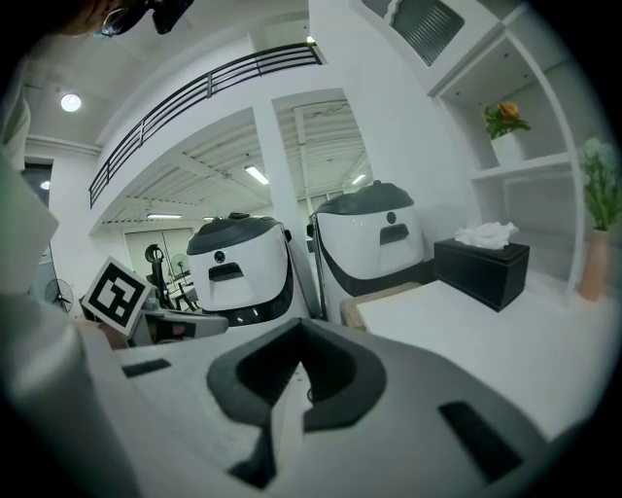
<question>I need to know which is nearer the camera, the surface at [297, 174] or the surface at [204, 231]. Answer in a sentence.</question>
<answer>Of the surface at [297, 174] and the surface at [204, 231], nearest the camera position is the surface at [204, 231].</answer>
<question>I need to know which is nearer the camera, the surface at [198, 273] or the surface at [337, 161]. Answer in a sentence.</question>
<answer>Of the surface at [198, 273] and the surface at [337, 161], nearest the camera position is the surface at [198, 273].</answer>
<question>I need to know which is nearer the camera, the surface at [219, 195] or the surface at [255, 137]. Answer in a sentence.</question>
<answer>Of the surface at [219, 195] and the surface at [255, 137], nearest the camera position is the surface at [255, 137].</answer>
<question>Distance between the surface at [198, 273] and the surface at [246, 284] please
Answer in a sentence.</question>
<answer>The actual distance between the surface at [198, 273] and the surface at [246, 284] is close to 0.8 feet.</answer>
